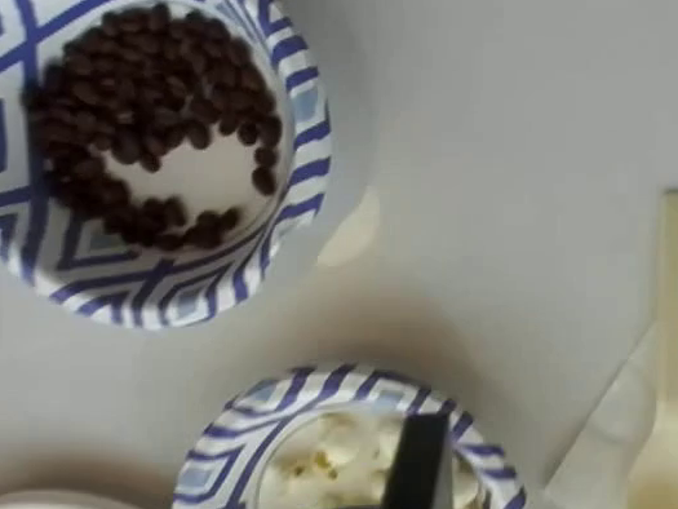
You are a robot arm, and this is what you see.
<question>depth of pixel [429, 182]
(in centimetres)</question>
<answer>38.6 centimetres.</answer>
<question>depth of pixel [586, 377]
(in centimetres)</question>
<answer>37.7 centimetres.</answer>
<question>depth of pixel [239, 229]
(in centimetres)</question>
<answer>40.3 centimetres.</answer>
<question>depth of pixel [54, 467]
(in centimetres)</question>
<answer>45.8 centimetres.</answer>
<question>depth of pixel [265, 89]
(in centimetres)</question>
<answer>38.7 centimetres.</answer>
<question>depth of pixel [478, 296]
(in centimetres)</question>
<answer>38.6 centimetres.</answer>
